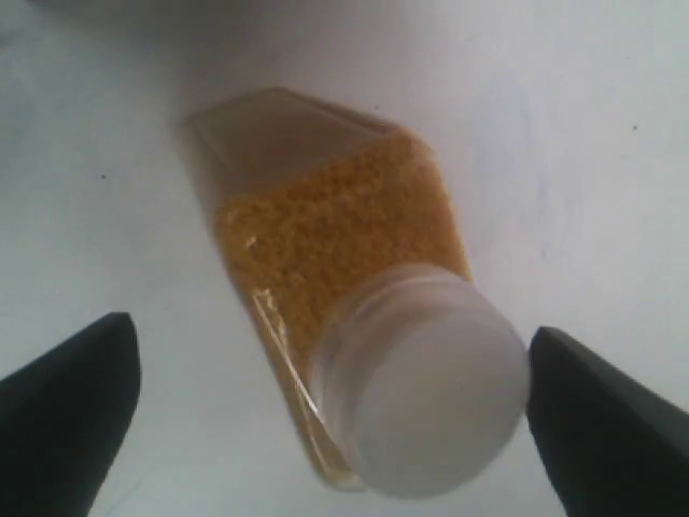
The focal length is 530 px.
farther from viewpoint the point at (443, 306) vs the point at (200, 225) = point at (200, 225)
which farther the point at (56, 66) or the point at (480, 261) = point at (480, 261)
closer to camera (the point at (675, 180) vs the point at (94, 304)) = point at (94, 304)
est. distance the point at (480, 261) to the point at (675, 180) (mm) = 133
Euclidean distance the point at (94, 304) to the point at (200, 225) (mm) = 52
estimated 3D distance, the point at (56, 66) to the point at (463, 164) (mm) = 178
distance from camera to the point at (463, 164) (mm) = 260
